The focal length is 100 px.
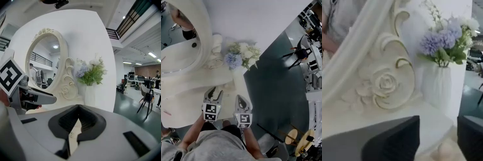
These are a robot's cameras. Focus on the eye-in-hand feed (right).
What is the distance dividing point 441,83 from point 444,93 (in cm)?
3.5

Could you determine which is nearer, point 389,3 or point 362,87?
point 389,3

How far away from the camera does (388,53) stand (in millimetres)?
232

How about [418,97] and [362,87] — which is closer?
[362,87]

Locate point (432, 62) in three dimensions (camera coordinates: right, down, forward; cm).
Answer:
(9.5, -5.8, 31.5)

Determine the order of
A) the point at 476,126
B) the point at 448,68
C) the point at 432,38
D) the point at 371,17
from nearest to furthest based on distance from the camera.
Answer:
1. the point at 476,126
2. the point at 371,17
3. the point at 432,38
4. the point at 448,68

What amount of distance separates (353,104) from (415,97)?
0.170 meters

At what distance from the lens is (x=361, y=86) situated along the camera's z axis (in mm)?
235

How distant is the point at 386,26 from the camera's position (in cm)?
20.7

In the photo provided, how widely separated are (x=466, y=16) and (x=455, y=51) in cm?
26.8

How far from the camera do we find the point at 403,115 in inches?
11.33

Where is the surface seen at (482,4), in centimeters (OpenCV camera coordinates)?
(238.6, -250.1, 189.9)

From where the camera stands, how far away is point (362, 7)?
178 mm

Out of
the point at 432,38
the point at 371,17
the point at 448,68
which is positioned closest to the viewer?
the point at 371,17

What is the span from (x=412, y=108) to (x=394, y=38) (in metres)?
0.206

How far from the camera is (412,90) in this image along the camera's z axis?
29.2 centimetres

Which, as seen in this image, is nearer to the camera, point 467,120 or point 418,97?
point 467,120

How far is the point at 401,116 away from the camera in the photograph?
286 mm

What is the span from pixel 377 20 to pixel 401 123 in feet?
0.630

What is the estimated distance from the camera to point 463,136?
0.242 ft

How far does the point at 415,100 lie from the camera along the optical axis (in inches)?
12.26

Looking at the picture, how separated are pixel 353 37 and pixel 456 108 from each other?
1.898 ft

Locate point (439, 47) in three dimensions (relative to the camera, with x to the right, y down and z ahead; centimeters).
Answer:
(7.9, -7.4, 20.3)
